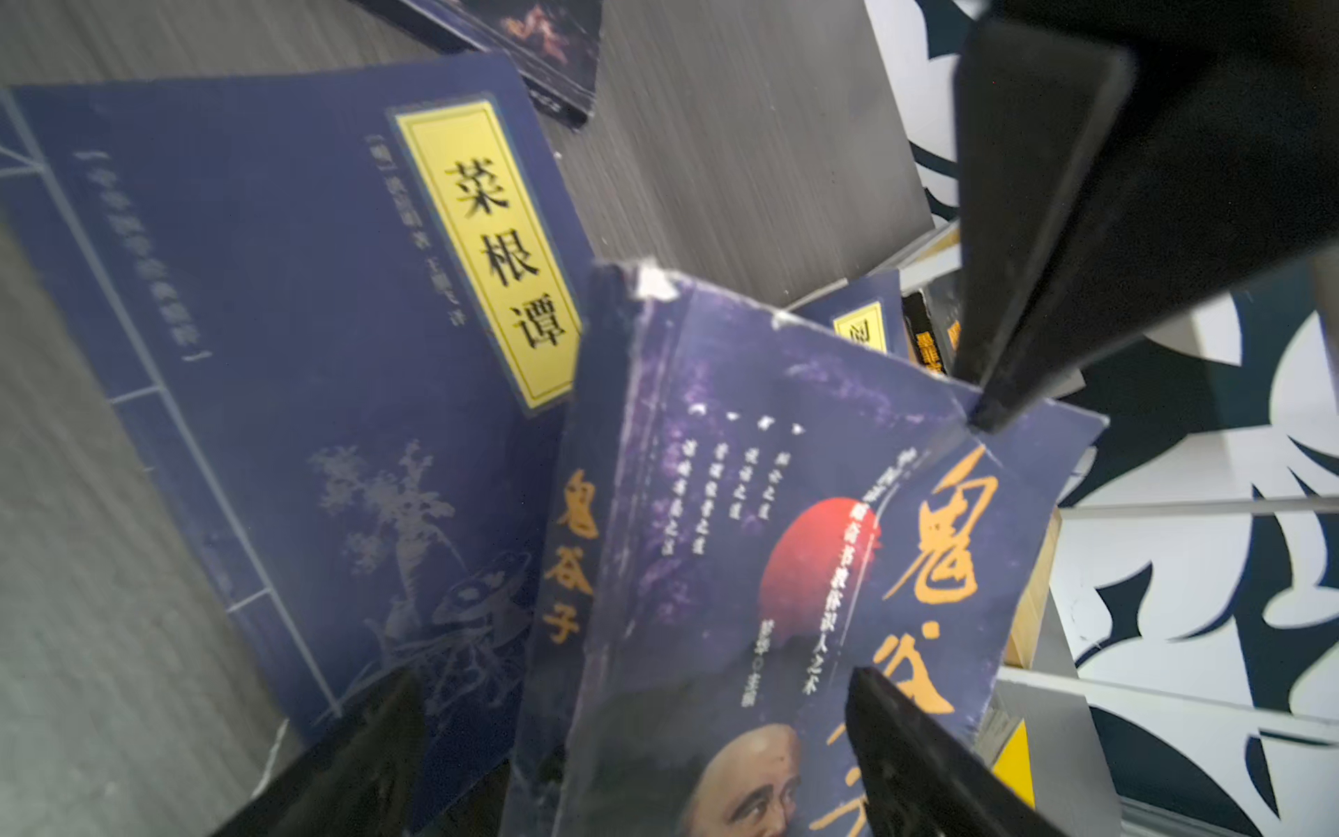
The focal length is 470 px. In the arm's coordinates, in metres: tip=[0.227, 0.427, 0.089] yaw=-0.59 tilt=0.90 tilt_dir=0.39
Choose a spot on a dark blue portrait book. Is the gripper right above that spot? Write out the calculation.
Dark blue portrait book: at (792, 527)
Spot straight below the gripper: (525, 647)
Error right in the picture: about 0.018 m
Error up in the picture: about 0.029 m
Picture right, in the arm's axes = (cos(yaw), sin(yaw)) = (cos(-0.59), sin(-0.59)) = (0.831, -0.556)
Picture up, in the arm's axes = (-sin(yaw), cos(yaw)) = (0.556, 0.831)
Move = error right * picture right + error up * picture up = 0.018 * (0.831, -0.556) + 0.029 * (0.556, 0.831) = (0.031, 0.014) m
Target = tip + move = (0.227, 0.427) + (0.031, 0.014) = (0.258, 0.441) m
Length of the move = sqrt(0.031^2 + 0.014^2) = 0.034 m
Lined up (within 0.02 m)? 0.034 >= 0.02, so no
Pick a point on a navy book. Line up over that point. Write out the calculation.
Navy book: at (309, 251)
Spot straight below the gripper: (525, 647)
Error right in the picture: about -0.066 m
Error up in the picture: about 0.099 m
Picture right, in the arm's axes = (cos(yaw), sin(yaw)) = (cos(-0.59), sin(-0.59)) = (0.831, -0.556)
Picture up, in the arm's axes = (-sin(yaw), cos(yaw)) = (0.556, 0.831)
Move = error right * picture right + error up * picture up = -0.066 * (0.831, -0.556) + 0.099 * (0.556, 0.831) = (0.000, 0.119) m
Target = tip + move = (0.227, 0.427) + (0.000, 0.119) = (0.227, 0.546) m
Length of the move = sqrt(0.000^2 + 0.119^2) = 0.119 m
Lined up to begin with (within 0.02 m)? 0.119 >= 0.02, so no
